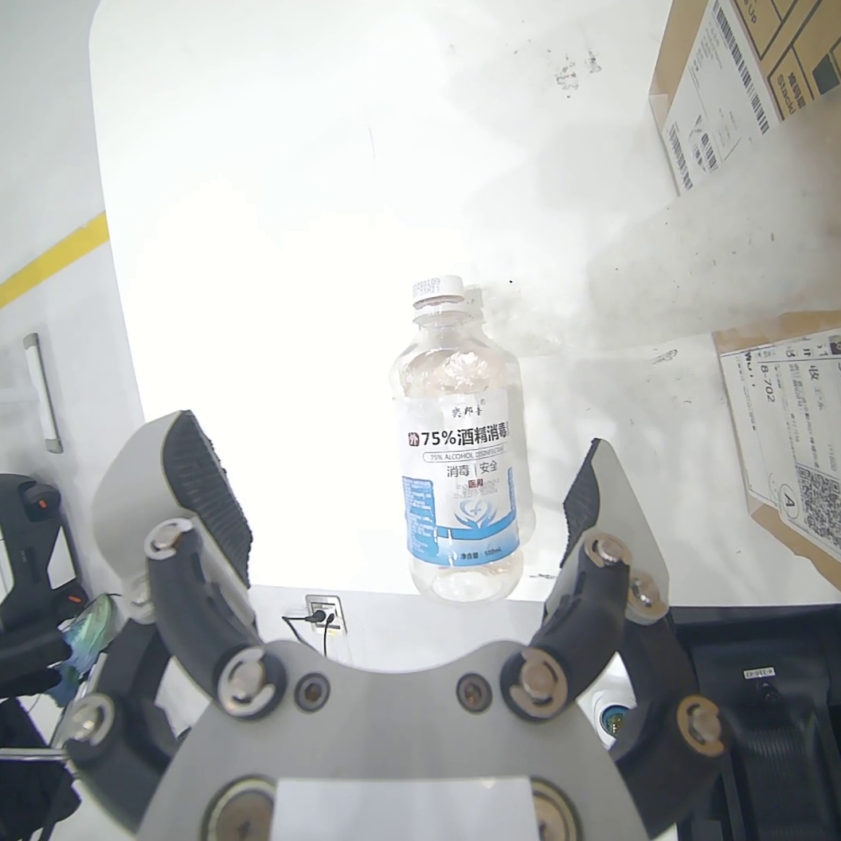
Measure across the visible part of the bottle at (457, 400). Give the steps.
True size ≈ 17.3 cm
Endpoints: (445, 275), (477, 601)
Size in the image = sqrt((477 - 445)^2 + (601 - 275)^2) = 328 px
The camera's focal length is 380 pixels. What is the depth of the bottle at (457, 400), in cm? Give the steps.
Depth = focal length * true size / size in the image = 380 * 17.3 / 328 = 20.0 cm
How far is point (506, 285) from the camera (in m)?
0.228
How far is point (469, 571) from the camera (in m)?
0.199
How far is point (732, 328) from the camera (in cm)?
18.4
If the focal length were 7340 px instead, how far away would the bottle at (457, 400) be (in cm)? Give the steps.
Depth = focal length * true size / size in the image = 7340 * 17.3 / 328 = 387.1 cm
